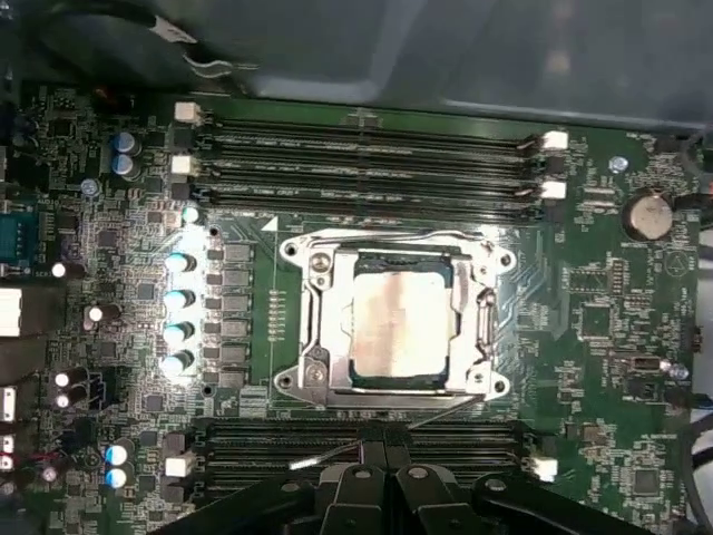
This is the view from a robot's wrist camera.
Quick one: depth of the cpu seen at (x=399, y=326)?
187 mm.

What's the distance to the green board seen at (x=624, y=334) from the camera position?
207 mm.

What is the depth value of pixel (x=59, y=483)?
182 mm.

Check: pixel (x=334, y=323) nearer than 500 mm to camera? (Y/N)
Y.

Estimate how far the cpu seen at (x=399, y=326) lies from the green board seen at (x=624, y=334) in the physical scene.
110 mm.

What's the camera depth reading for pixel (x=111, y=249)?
184 mm.

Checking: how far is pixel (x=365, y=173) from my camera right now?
192 mm.

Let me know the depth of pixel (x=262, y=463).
187 mm.

